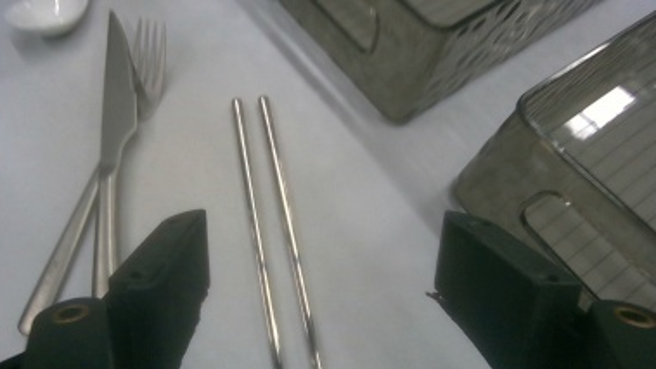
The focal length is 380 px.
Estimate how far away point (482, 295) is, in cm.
8.1
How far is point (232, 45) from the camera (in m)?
0.259
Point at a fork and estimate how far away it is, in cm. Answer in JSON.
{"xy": [149, 44], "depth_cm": 25.7}
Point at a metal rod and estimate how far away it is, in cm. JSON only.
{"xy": [272, 330], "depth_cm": 19.1}
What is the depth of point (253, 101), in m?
0.242
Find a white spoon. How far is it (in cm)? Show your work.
Location: (35, 19)
Endpoints: (6, 18), (80, 18)
Apparent size = 80 - 6 = 74 px
Actual size ~ 4.9 cm
Distance from the camera = focal length * actual size / apparent size = 380 * 4.9 / 74 = 25.2 cm
